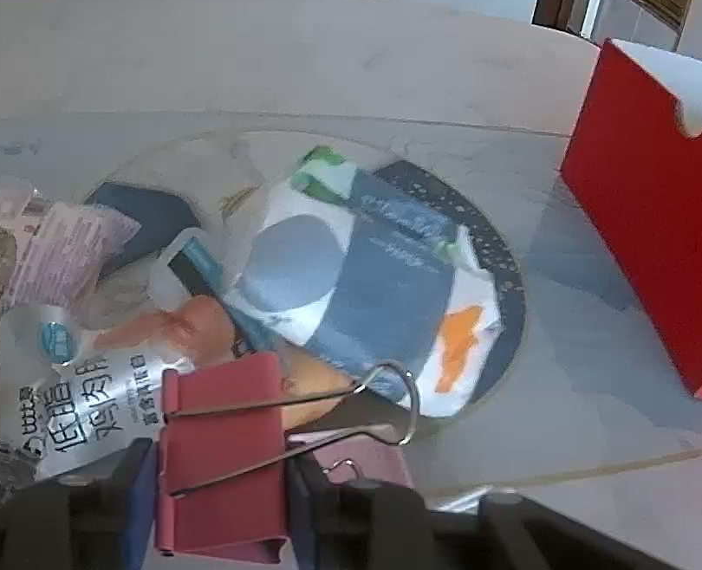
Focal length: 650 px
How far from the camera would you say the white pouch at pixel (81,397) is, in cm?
21.3 centimetres
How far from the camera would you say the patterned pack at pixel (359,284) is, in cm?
22.3 centimetres
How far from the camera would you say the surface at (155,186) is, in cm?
35.9 centimetres
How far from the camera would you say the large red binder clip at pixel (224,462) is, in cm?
13.2 centimetres
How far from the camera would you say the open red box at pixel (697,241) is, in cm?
31.0 centimetres
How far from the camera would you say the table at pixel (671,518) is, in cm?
25.1 centimetres
